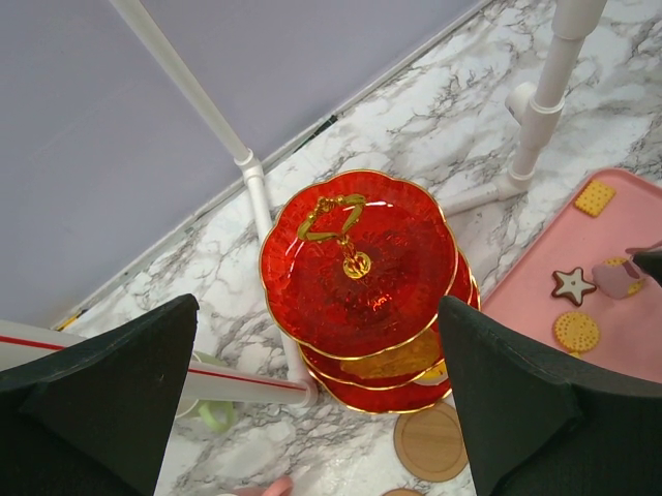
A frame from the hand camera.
How much more must the gripper move forward for its fingers to be level with the thin yellow cookie seen at (x=575, y=330)? In inches, please. Answer in a sentence.
Looking down the gripper's axis, the fingertips are behind the thin yellow cookie seen at (x=575, y=330) by 6.1 inches.
What's the forward offset of the pale green mug handle from the fingertips along the tool axis? In inches, please. Answer in a sentence.
The approach-axis offset between the TCP and the pale green mug handle is 3.0 inches.
My fingers vs the thin yellow cookie seen at (x=575, y=330): how far apart, left to right? In inches, please. Answer in a sentence.
In the left-right direction, the thin yellow cookie seen at (x=575, y=330) is displaced from the claw by 11.6 inches to the right.
Estimate how far the pale green mug handle sits to the left or right of the gripper tips. In inches, please. Answer in a sentence.
In the left-right direction, the pale green mug handle is displaced from the claw by 5.6 inches to the left.
